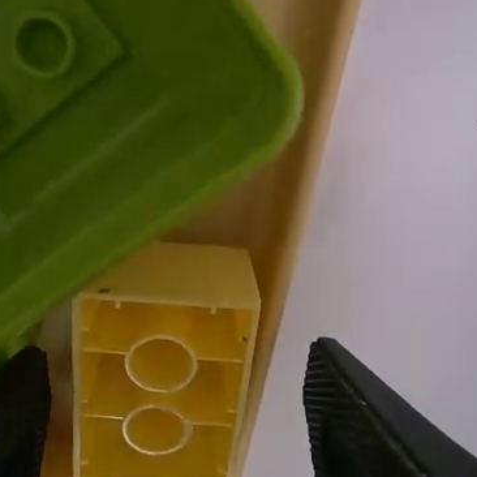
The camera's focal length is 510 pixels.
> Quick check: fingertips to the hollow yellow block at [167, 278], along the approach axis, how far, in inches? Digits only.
0.2
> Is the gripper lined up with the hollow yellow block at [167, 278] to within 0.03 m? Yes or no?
yes
